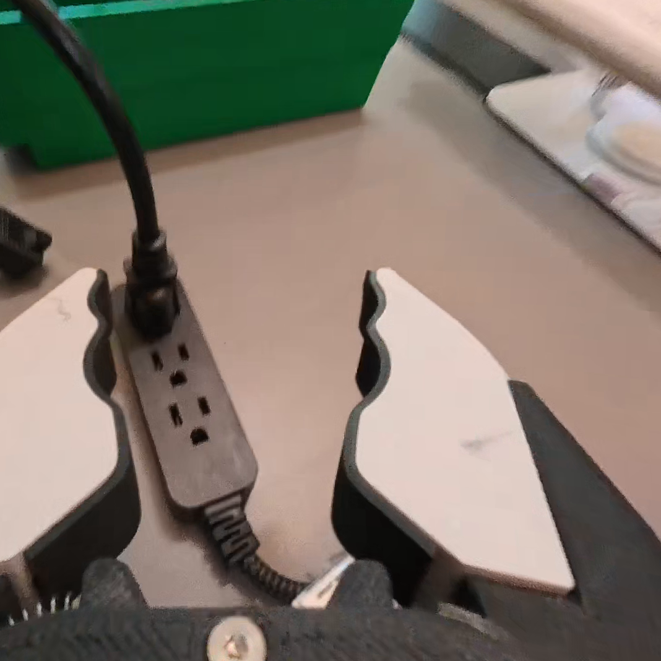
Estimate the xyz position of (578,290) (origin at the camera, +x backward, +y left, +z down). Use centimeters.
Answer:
(-34.8, -15.0, -2.7)

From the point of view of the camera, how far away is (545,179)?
0.41m

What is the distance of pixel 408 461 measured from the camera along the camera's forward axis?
0.08 meters

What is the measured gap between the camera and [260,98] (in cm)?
34.8

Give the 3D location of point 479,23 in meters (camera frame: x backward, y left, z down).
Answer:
(-0.554, -0.152, -0.329)

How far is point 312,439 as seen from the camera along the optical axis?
246mm

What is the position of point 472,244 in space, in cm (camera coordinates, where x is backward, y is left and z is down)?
(-35.1, -8.9, -5.8)

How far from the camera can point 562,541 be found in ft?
0.24

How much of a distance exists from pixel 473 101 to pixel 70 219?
14.16 inches

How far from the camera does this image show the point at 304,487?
23.2 cm

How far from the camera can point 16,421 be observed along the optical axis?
2.87 inches

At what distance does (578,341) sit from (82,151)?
33.0 centimetres

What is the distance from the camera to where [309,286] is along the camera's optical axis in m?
0.30

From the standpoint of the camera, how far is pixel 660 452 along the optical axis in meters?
0.29

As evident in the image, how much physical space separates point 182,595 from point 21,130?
10.54 inches
